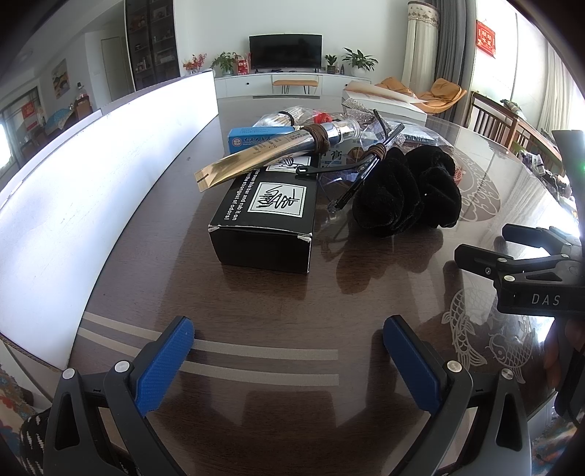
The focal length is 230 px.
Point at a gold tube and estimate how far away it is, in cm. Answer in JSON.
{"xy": [263, 157], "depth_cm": 15.2}
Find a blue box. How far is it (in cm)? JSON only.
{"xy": [255, 137], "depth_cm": 18.3}
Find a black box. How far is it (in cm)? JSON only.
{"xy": [266, 216], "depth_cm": 12.1}
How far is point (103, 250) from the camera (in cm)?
14.2
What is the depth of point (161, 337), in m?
0.084
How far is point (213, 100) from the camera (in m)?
0.355
